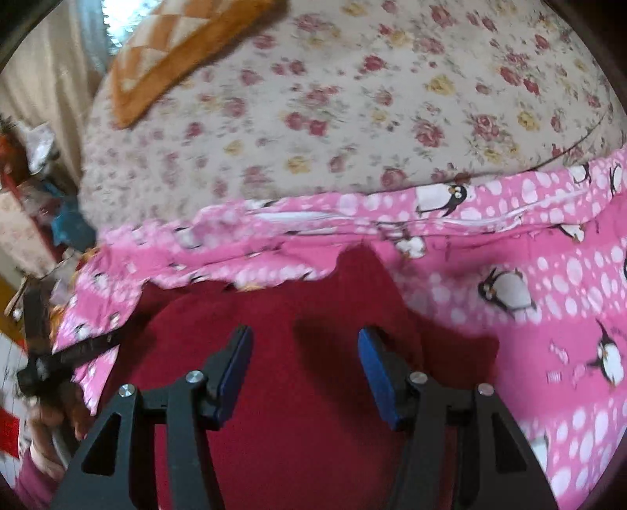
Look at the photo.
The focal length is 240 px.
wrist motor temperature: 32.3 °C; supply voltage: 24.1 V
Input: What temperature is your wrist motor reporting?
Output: 32.3 °C
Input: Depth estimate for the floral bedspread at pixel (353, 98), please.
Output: ~20.2 cm
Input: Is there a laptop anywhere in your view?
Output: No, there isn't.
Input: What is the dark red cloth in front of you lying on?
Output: It is lying on pink fabric printed with penguins and pale dots.
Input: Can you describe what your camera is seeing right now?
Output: Two black gripper fingers with blue pads are in front of a dark red cloth lying on pink penguin-print fabric, with a floral fabric behind it and a hand holding another black device at the left.
